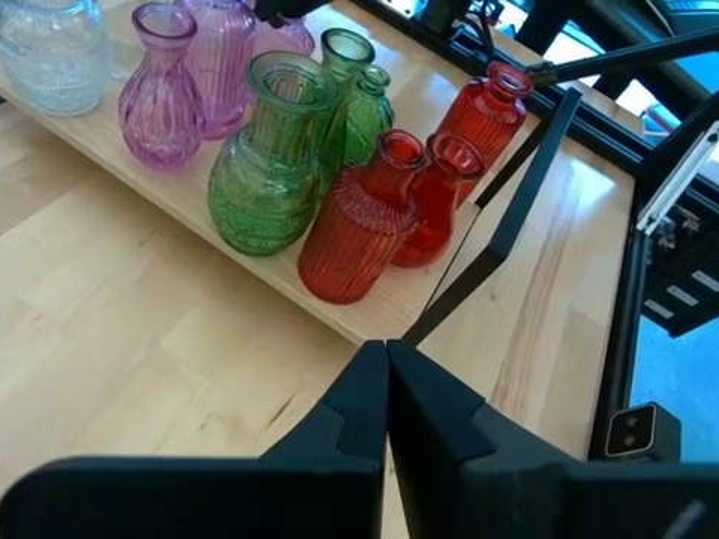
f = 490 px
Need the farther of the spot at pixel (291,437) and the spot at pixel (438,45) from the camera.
spot at pixel (438,45)
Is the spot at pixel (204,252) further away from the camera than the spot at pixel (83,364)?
yes
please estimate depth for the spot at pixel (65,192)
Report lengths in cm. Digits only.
37.2
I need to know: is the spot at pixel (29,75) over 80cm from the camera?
no
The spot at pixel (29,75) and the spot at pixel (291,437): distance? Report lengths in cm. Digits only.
37.6
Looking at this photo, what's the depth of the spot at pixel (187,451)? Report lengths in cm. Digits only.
30.4
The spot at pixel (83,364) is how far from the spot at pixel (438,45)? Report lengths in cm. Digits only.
61.1
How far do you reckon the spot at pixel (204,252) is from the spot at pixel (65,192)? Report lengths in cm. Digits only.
11.9
